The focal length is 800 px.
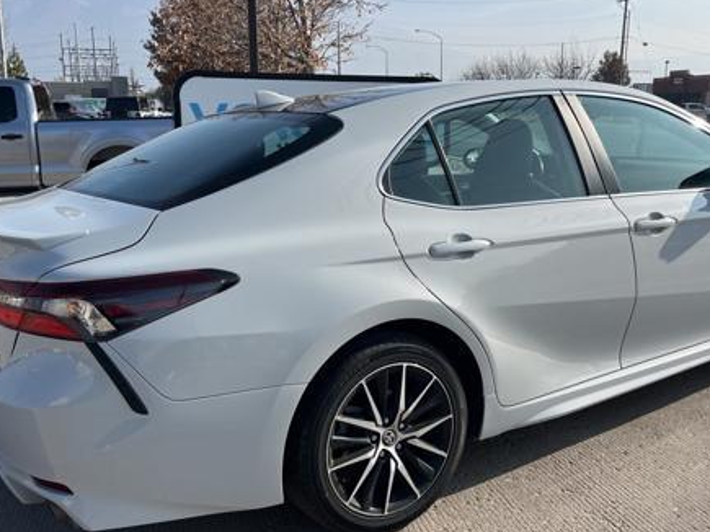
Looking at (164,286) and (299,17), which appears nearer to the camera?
(164,286)

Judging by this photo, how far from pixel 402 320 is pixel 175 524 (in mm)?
1261

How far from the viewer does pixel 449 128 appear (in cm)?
320

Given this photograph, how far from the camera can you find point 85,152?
1089 centimetres

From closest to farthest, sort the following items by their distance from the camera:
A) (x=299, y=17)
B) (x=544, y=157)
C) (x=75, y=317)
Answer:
(x=75, y=317)
(x=544, y=157)
(x=299, y=17)

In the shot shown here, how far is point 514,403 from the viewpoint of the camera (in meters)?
3.19

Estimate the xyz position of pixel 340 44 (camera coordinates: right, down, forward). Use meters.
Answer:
(-0.31, -4.90, 17.94)

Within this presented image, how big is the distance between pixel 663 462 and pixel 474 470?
2.75ft

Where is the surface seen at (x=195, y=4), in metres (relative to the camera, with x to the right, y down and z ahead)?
(-3.41, -5.61, 17.57)

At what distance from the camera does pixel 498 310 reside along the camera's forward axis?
307 centimetres

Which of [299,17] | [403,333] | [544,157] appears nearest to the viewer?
[403,333]

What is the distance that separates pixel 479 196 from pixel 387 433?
99cm

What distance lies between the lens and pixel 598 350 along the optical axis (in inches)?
135

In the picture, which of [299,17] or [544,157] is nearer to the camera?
[544,157]

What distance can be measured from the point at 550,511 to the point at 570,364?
0.62 meters

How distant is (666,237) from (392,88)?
1.42 meters

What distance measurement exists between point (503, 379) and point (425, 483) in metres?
0.50

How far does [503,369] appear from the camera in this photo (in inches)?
123

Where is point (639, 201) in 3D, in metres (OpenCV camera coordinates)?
(1.28, -0.29, 3.56)

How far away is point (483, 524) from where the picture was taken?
3058 mm

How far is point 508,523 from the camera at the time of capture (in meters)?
3.06

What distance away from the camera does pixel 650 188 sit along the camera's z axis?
12.1 feet

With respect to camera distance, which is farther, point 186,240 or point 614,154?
point 614,154
